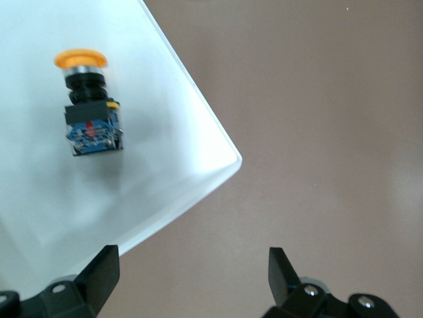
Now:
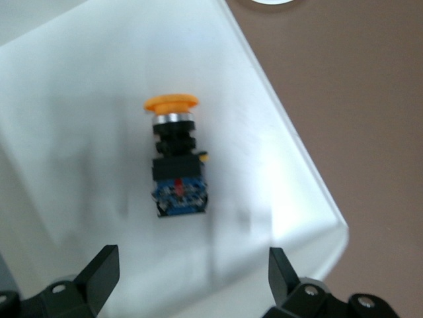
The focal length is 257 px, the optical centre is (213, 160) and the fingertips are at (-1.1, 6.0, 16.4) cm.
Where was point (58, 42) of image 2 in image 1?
out of view
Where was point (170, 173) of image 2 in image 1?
[81, 117]
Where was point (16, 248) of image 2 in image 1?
out of view
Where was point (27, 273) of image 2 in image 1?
out of view
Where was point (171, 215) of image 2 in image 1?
[85, 154]
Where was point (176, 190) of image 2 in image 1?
[87, 131]
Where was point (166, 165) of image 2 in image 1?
[77, 110]
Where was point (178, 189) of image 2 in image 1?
[89, 130]
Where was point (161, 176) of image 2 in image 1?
[74, 120]
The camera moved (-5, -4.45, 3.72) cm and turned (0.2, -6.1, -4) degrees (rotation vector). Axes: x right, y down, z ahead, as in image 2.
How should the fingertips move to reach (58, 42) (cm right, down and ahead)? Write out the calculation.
Match in image 1: out of view, so can't triangulate
Depth: about 21.3 cm
Right of the camera: about -13.0 cm
Down from the camera: about -9.9 cm
Offset = (right, down, depth) - fingertips = (-13.0, -9.9, 21.3) - (-1.1, 6.0, 16.4) = (-11.9, -15.9, 4.9) cm
Is that point where the fingertips would close? no
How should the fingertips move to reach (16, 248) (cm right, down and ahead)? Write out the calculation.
Match in image 1: out of view, so can't triangulate
Depth: about 19.1 cm
Right of the camera: about -14.8 cm
Down from the camera: about 6.7 cm
Offset = (right, down, depth) - fingertips = (-14.8, 6.7, 19.1) - (-1.1, 6.0, 16.4) = (-13.7, 0.7, 2.7) cm
Is that point where the fingertips would close? no
